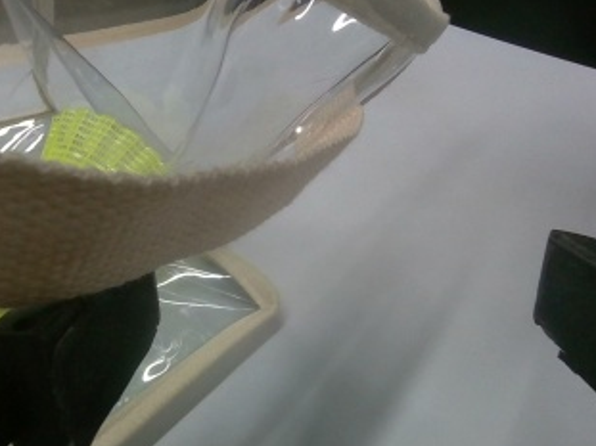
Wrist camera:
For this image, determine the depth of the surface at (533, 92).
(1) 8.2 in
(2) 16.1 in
(2) 16.1 in
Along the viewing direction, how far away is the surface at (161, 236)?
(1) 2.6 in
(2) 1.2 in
(1) 2.6 in
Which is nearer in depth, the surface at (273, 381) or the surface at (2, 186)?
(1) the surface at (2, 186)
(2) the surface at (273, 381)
(1) the surface at (2, 186)
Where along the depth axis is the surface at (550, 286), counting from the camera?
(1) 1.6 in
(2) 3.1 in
(2) 3.1 in
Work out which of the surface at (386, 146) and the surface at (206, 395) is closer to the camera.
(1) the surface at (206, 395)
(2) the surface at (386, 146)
(1) the surface at (206, 395)
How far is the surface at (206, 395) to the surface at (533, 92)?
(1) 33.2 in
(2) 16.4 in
(2) 16.4 in
